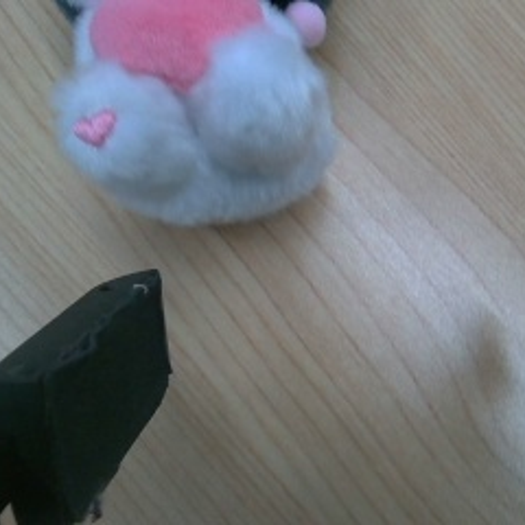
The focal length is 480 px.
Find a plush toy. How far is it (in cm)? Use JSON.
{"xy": [197, 127], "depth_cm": 9.4}
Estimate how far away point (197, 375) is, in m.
0.122
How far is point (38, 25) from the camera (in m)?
0.143
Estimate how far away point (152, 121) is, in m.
0.090
